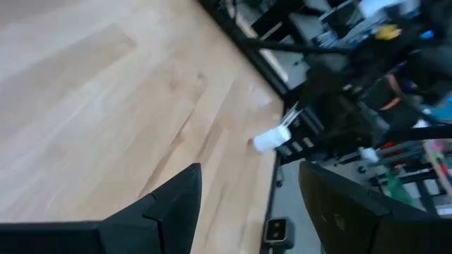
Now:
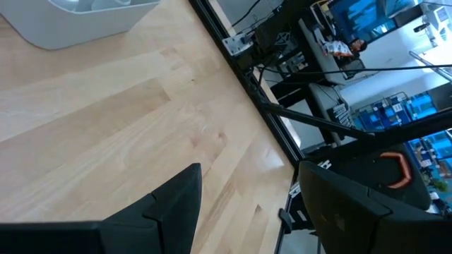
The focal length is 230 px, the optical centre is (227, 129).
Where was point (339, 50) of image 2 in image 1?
out of view
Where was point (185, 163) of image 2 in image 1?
[166, 106]
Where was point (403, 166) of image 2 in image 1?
[393, 87]
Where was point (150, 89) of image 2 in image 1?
[112, 36]
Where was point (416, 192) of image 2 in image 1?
[406, 109]
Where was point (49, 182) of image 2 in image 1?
[23, 137]
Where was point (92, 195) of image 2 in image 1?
[73, 145]
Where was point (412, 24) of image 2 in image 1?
out of view
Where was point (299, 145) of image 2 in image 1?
[285, 79]
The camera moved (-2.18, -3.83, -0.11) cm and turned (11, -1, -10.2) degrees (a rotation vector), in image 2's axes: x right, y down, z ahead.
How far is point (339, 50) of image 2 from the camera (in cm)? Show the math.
In image 1: out of view, so can't triangulate
Depth by eye: about 116.7 cm
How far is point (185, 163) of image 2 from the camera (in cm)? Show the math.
In image 1: (166, 106)
Lens distortion: small
With the camera's turn undone = (166, 106) rotated by (-11, 1, 10.2) degrees = (172, 140)
Shift in y = 140 - 163 = -23 px
Pixels from centre = 140 - 129 = 11 px
Depth = (focal length * move down - pixels from centre * move ahead) / shift = (230 * (-3.83) - 11 * (-0.11)) / (-23) = (-880.9 - (-1.21)) / (-23) = -879.69 / (-23) = 38.2 cm
